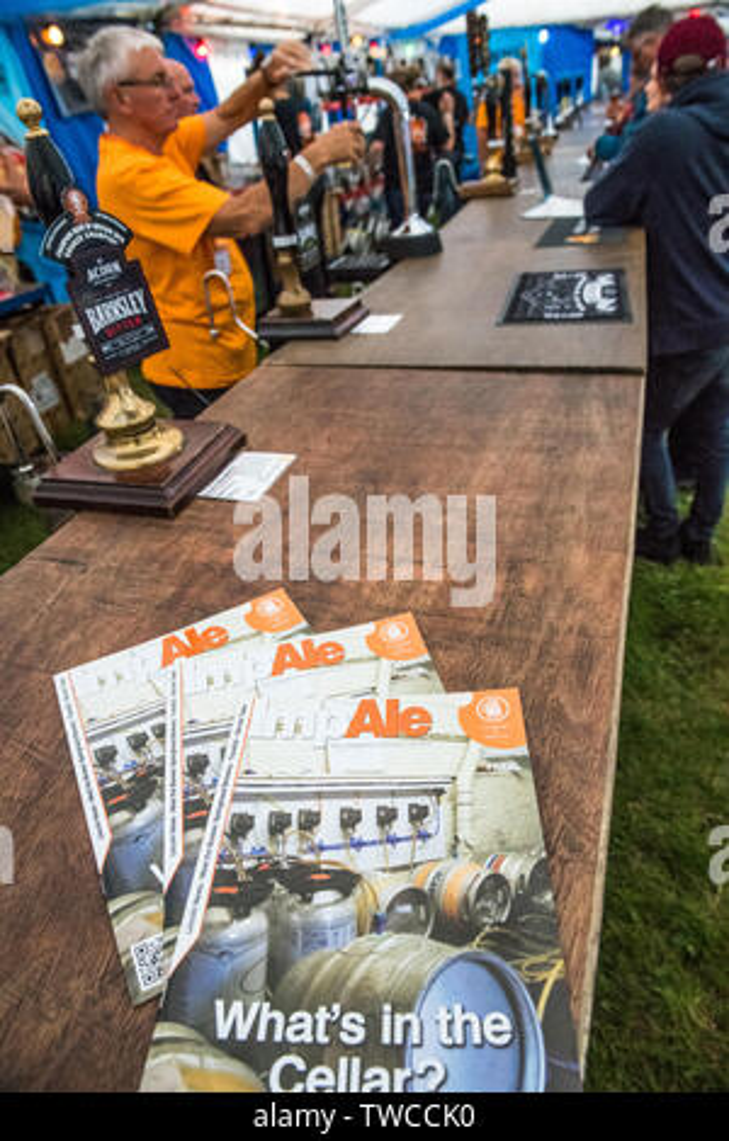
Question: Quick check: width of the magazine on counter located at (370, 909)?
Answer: 17.1 cm

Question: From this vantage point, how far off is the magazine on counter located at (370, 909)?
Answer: 37.2 cm

